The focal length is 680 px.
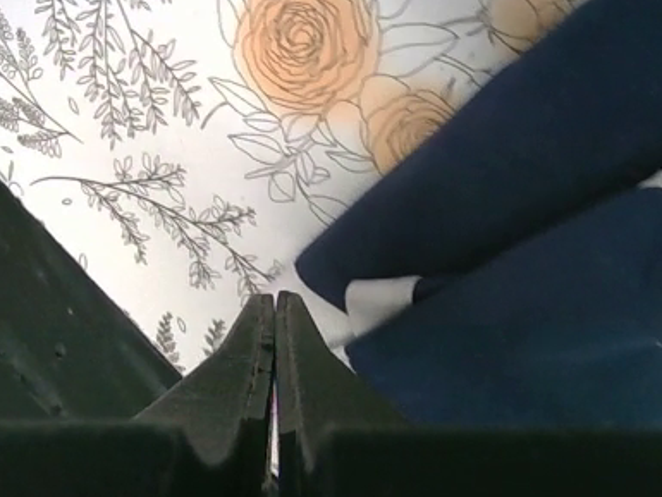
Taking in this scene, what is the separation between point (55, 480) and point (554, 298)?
130mm

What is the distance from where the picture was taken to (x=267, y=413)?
8.6cm

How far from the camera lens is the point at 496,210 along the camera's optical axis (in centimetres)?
15.6

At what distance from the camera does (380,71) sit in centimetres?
17.2

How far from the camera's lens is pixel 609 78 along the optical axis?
14.0 centimetres

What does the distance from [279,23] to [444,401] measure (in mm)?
107

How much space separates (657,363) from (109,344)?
176mm

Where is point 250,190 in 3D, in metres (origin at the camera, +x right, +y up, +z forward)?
(-0.024, 0.017, 0.197)

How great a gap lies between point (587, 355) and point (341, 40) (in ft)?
0.314

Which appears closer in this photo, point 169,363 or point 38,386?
point 169,363

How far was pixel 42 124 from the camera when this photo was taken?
0.719 feet

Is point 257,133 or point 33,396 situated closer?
point 257,133

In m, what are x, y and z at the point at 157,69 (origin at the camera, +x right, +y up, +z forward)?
(-0.052, 0.053, 0.196)

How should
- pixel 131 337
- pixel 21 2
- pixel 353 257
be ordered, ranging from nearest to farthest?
pixel 353 257, pixel 21 2, pixel 131 337

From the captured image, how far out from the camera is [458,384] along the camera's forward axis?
0.554ft

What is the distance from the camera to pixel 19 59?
0.214m

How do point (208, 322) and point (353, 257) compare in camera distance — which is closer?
point (353, 257)

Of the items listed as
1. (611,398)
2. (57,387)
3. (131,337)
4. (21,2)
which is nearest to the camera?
(611,398)

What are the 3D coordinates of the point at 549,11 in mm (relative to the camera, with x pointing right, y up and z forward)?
(49, 54, 154)

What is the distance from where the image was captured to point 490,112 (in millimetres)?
153

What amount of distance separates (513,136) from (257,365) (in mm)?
83

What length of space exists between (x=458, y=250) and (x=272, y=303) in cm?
5.1

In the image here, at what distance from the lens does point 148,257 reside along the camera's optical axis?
0.718 ft
